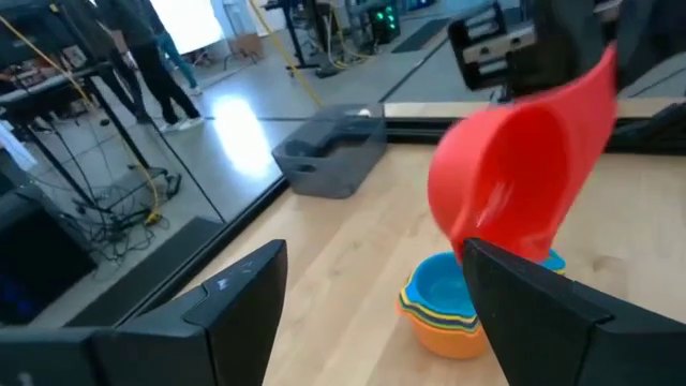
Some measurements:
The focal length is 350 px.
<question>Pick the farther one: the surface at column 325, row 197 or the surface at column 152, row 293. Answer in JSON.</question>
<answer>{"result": "surface at column 325, row 197"}</answer>
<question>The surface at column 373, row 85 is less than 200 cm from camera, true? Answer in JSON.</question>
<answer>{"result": false}</answer>
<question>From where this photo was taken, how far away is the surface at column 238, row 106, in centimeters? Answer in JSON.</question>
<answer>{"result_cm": 424.3}</answer>
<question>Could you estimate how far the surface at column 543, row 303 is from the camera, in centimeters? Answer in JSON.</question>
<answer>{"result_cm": 6.9}</answer>
